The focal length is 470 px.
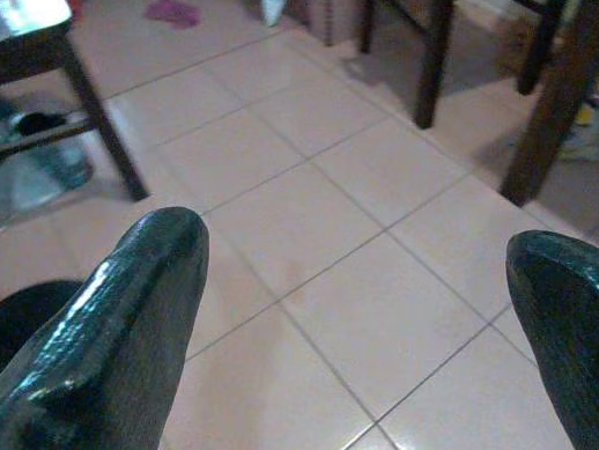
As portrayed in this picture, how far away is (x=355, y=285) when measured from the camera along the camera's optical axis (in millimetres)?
900

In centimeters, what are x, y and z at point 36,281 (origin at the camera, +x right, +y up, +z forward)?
(-50.4, -10.8, 93.5)

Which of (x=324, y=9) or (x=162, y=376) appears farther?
(x=324, y=9)

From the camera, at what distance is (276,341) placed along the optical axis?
2.770 ft

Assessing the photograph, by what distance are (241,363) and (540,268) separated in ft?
2.585

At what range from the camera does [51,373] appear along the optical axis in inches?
2.31

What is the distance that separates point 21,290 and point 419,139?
0.903 m

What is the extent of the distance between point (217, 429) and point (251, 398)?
6.8cm

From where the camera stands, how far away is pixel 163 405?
8.2cm

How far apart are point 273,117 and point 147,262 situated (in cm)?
117.2

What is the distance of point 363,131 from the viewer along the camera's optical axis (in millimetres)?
1162

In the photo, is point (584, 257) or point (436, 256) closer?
point (584, 257)

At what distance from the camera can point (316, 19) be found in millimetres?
1394

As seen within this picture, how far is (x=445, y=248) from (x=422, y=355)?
9.23 inches

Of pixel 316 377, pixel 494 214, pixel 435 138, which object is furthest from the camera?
pixel 435 138

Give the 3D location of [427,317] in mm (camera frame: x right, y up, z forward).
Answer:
(234, -169, 851)

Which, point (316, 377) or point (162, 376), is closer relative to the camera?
point (162, 376)

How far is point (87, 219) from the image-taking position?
1027mm

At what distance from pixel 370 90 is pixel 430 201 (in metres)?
0.415

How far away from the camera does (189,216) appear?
0.094 metres

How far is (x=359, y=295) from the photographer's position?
88.8 centimetres

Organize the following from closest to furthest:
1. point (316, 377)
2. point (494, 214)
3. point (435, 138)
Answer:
point (316, 377) < point (494, 214) < point (435, 138)

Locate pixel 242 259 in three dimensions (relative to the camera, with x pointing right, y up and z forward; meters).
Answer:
(-0.112, -0.069, 0.948)
